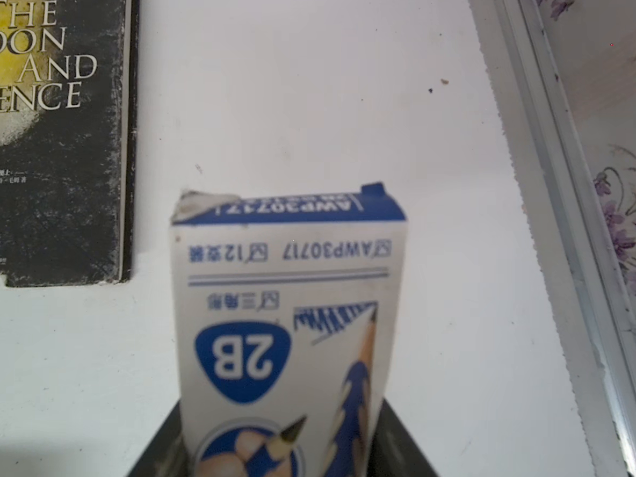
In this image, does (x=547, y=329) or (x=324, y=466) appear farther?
(x=547, y=329)

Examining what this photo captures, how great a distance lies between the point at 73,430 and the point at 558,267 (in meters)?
0.317

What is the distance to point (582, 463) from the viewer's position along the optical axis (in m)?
0.240

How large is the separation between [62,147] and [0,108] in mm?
46

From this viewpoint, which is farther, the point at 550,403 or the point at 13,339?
the point at 550,403

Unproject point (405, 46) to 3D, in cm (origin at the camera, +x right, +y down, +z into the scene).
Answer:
(5.9, -12.4, 25.0)

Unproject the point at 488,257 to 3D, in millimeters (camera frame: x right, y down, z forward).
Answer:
(105, 10, 243)

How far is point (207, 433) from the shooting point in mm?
74

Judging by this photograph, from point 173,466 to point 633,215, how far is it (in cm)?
34.8

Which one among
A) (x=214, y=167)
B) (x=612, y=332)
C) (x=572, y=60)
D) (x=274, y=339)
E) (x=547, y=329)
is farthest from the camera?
(x=572, y=60)

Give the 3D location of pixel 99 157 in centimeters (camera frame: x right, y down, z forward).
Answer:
(-12.5, -4.3, 19.1)

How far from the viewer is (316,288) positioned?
70 millimetres

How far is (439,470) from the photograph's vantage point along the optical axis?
0.745ft

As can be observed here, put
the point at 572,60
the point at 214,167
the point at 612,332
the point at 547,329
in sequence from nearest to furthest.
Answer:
the point at 214,167, the point at 547,329, the point at 612,332, the point at 572,60

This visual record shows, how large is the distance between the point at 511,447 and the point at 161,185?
25.4 centimetres

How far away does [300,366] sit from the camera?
0.073 m

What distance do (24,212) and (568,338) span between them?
0.338m

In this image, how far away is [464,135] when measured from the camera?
249 millimetres

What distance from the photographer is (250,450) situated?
0.076 m

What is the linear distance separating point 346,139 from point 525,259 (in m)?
0.132

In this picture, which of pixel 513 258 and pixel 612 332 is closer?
pixel 513 258

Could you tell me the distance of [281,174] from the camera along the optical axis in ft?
0.749

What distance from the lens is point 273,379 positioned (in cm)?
7.3
